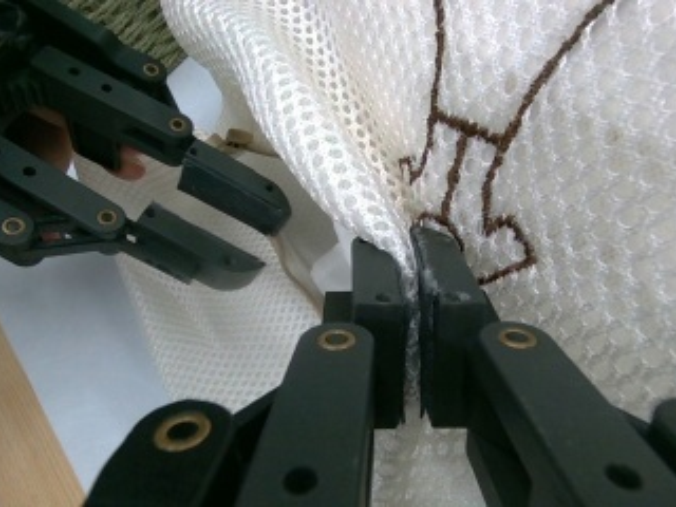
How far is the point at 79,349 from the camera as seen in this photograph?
0.824ft

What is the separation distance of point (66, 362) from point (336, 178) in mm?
219

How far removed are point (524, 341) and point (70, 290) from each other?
10.65 inches

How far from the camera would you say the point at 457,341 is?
79 millimetres

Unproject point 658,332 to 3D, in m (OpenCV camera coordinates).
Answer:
(0.061, 0.015, 0.083)

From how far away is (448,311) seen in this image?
0.254 feet

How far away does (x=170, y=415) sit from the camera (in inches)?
2.35

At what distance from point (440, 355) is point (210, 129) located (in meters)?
0.24

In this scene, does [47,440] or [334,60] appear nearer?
[334,60]

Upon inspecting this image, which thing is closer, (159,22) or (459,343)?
(459,343)

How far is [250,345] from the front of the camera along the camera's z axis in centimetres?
21.5

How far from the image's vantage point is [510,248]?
0.11m

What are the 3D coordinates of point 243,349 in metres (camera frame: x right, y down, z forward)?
(-0.043, 0.045, 0.216)

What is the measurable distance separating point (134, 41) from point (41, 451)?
243 millimetres

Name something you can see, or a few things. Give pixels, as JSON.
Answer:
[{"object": "brown stitching", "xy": [467, 129]}]

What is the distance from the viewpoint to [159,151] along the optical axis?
0.17 meters

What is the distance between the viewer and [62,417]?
237mm

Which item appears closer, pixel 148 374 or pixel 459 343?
pixel 459 343
